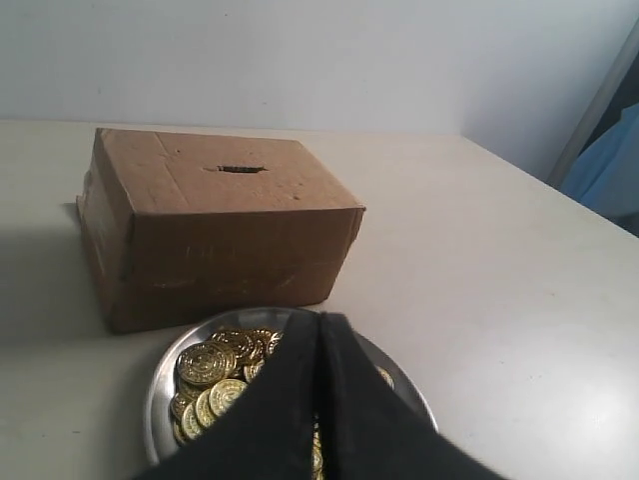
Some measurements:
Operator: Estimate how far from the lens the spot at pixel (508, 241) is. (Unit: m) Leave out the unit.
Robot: 0.696
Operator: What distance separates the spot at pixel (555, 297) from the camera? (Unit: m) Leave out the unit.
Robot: 0.595
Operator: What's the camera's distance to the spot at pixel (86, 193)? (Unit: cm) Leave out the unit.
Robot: 41.6
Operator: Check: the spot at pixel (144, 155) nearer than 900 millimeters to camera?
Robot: yes
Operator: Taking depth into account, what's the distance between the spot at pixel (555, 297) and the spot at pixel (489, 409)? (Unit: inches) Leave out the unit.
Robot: 9.8
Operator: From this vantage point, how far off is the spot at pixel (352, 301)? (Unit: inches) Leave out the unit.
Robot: 18.7
